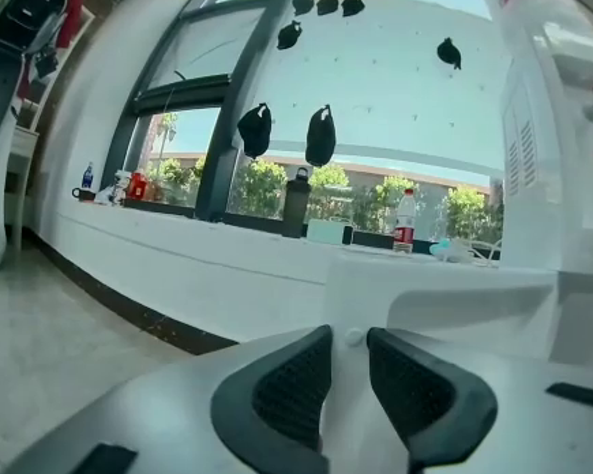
Who is nearer to the camera, the surface at (318, 157) or the surface at (209, 270)?
The surface at (209, 270)

Please compute the straight-line distance between the surface at (349, 66) and the surface at (383, 195). Measure in centimetres.
About 68.0cm

Which is at a greater distance from the camera, the surface at (469, 229) or the surface at (349, 66)?
The surface at (349, 66)

Depth to the surface at (383, 195), please. Measure in centimetres.
About 75.6cm

How far is the surface at (469, 229) to the surface at (465, 89) in centimetres?
About 71.3cm

